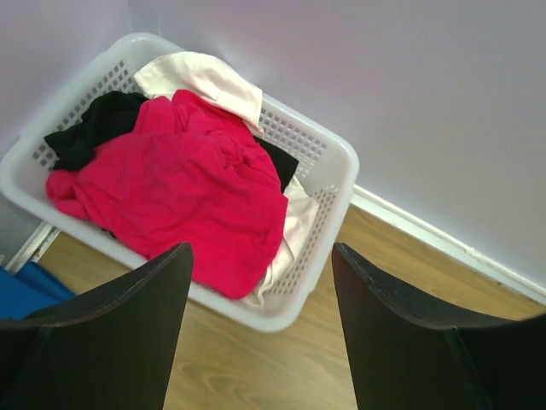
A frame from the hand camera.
For alignment with the basket near <327, 171>, the direction of travel is right.
For alignment with the red cloth near <190, 178>, the direction of travel is left.
Counting only the direction the gripper points, the basket near <327, 171> is ahead of the jaw tips by 25.9 cm.
